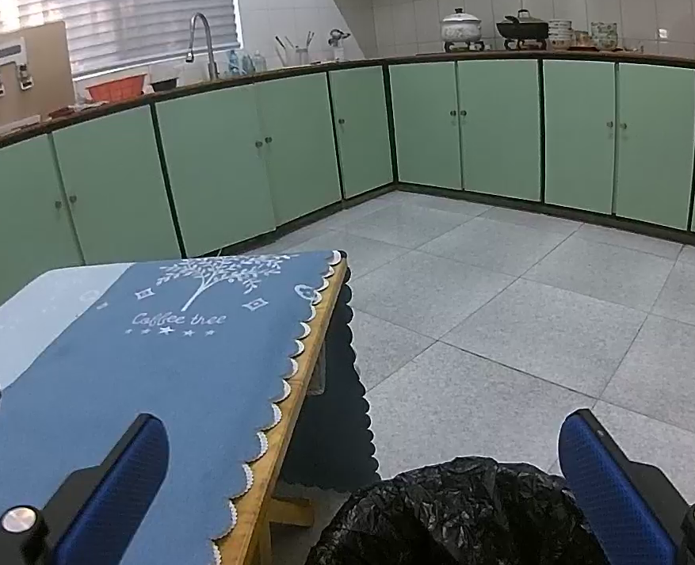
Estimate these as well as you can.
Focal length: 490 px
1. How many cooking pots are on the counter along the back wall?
There are two cooking pots on the counter.
2. depth from camera for the surface at (309, 46)
Answer in m.
2.79 meters.
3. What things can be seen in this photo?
There is a table with a blue tablecloth, a black plastic bag, green cabinets, a faucet, an orange basket, some pots and a window with blinds.
4. which one is more distant the black plastic liner at (356, 544) or the surface at (658, 117)
The surface at (658, 117).
5. how much behind the surface at (293, 498) is the surface at (441, 236)
Answer in m.
1.29 meters.
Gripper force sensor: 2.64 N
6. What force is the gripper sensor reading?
2.64 N
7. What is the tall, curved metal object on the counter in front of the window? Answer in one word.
Faucet
